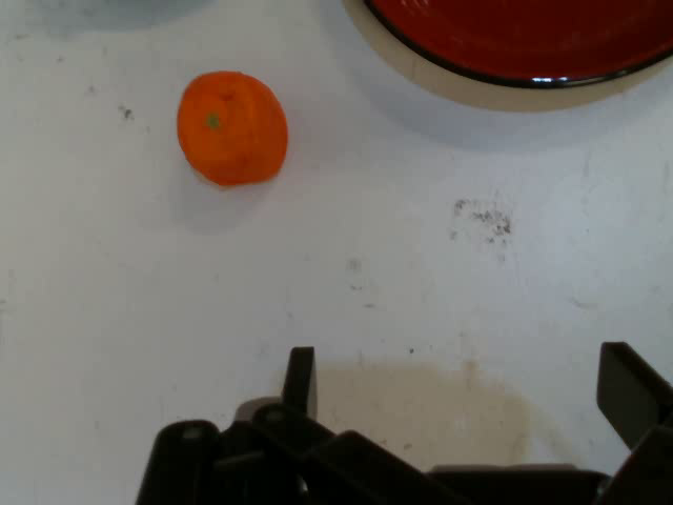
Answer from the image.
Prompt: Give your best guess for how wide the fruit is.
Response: 66 millimeters

